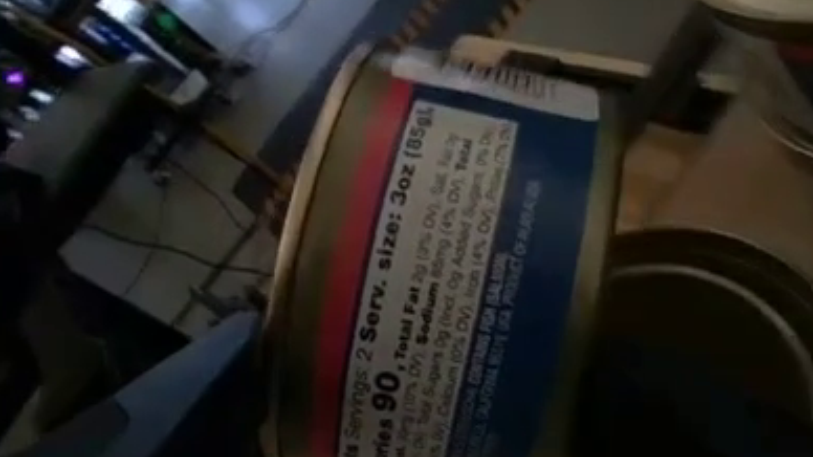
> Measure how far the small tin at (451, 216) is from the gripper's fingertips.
approx 2.7 cm
